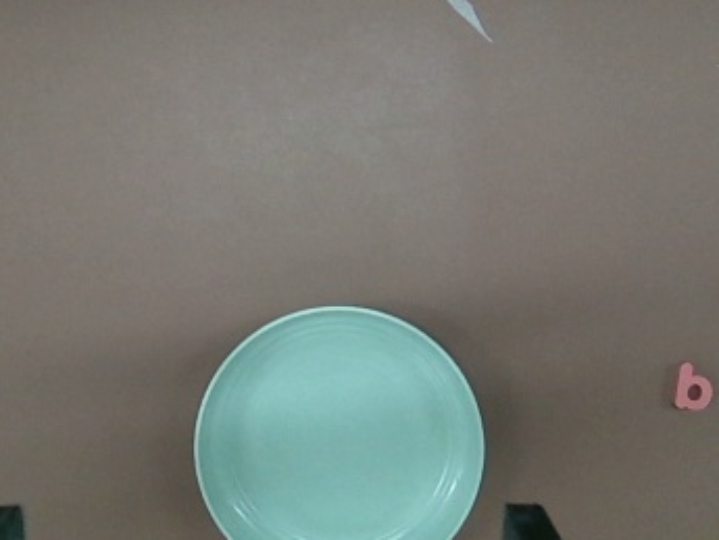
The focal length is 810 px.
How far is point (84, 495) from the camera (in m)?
0.581
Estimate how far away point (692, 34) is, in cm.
56.4
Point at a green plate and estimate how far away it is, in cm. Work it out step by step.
Pixel: (336, 445)
Edges: (194, 449), (484, 449)
Apparent size = 484 − 194 = 290 px
Physical size ≈ 19.9 cm
Depth = focal length × physical size ÷ apparent size = 810 × 19.9 ÷ 290 = 55.6 cm
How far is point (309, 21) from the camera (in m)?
0.570
